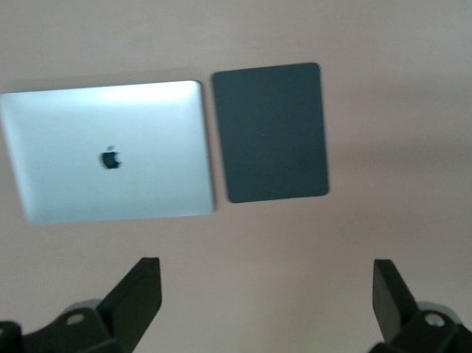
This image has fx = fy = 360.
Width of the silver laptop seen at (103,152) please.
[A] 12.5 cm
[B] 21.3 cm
B
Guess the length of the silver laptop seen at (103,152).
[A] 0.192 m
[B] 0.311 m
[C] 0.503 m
B
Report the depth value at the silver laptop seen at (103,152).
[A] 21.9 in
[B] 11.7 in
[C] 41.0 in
A
